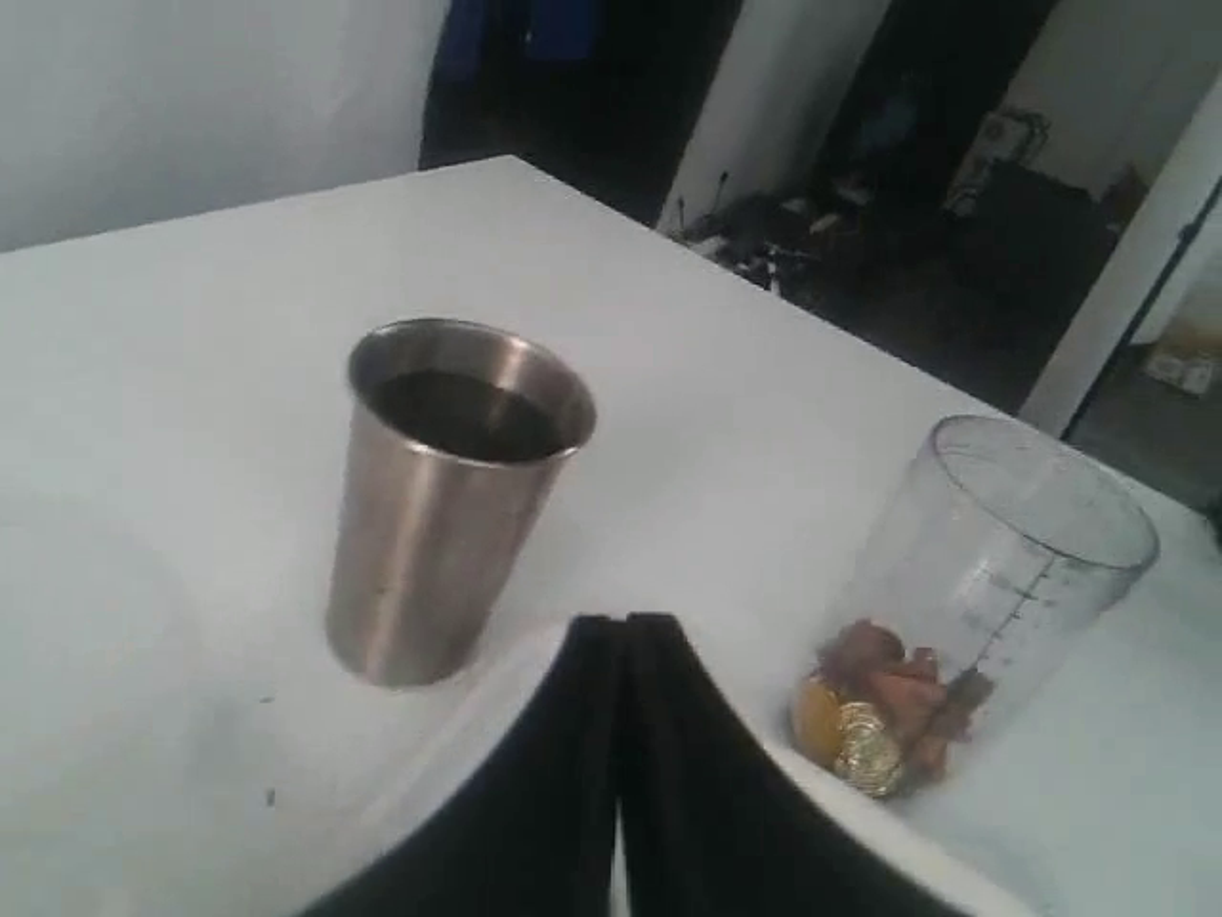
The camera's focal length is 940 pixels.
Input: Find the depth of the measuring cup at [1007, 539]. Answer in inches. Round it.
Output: 13 inches.
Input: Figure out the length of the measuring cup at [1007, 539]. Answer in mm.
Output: 159 millimeters.
